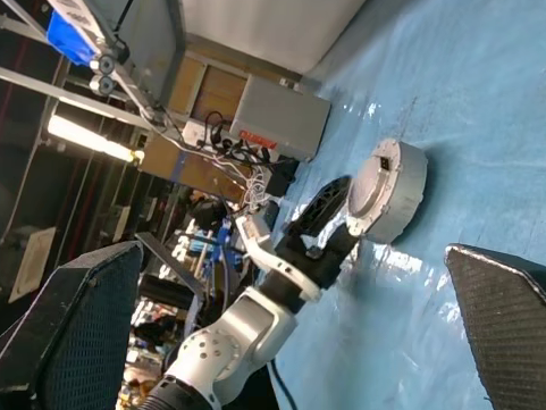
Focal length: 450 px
### Depth reading at the housing located at <385, 186>? Report lengths in millimetres. Format: JSON
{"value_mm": 374}

### What depth would a depth sensor at the camera report for point <462, 285>? Report lengths in millimetres. Format: JSON
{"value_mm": 100}

### How much more distant than point <122, 276> is point <484, 8>? Report lengths in millimetres. Format: JSON
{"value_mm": 332}

### Estimate depth: point <436, 69>. Report lengths in millimetres. Format: JSON
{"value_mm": 467}

### Point <370, 292> closer than 200 mm to the lens? Format: JSON
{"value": false}

### I want to know how far point <441, 70> is from the camera. Report lengths in millimetres. Format: JSON
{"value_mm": 454}

